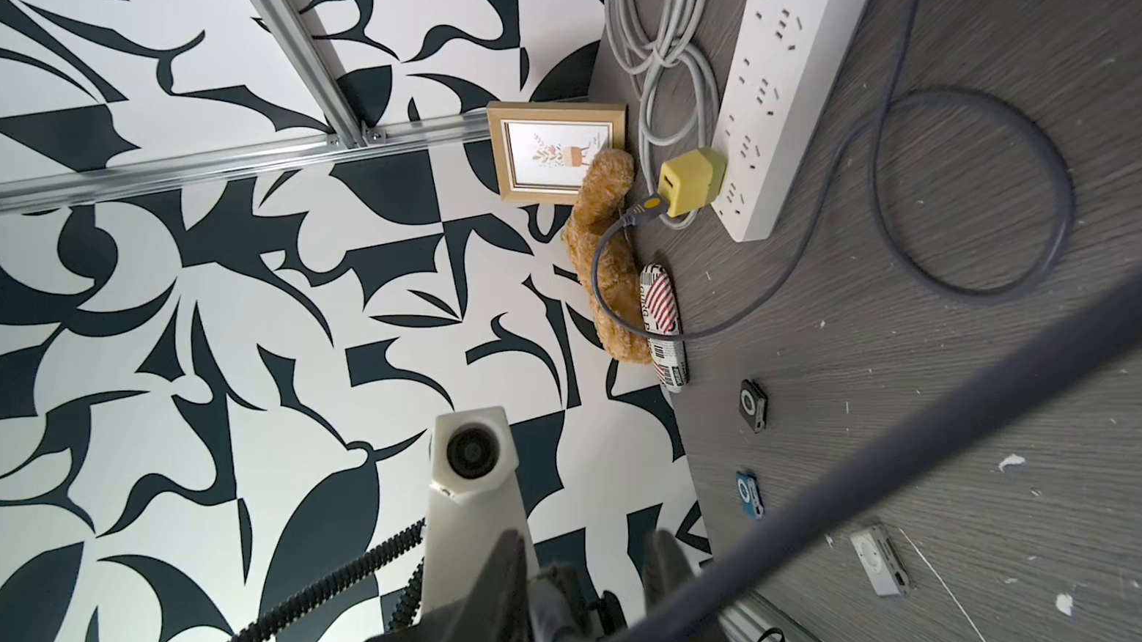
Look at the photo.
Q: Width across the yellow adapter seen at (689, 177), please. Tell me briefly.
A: Approximately 2.1 inches.
